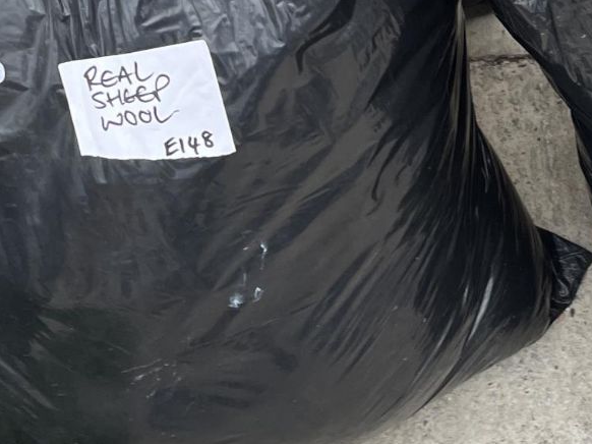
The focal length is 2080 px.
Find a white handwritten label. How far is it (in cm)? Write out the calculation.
Pixel: (148, 105)
Endpoints: (64, 94), (224, 113)
Span in the image = sqrt((224 - 64)^2 + (113 - 94)^2) = 161 px
Physical span: about 11.7 cm
Depth = focal length * physical span / span in the image = 2080 * 11.7 / 161 = 151.2 cm
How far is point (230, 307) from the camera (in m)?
1.603
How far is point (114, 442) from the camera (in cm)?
165.8
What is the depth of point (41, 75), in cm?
149.8
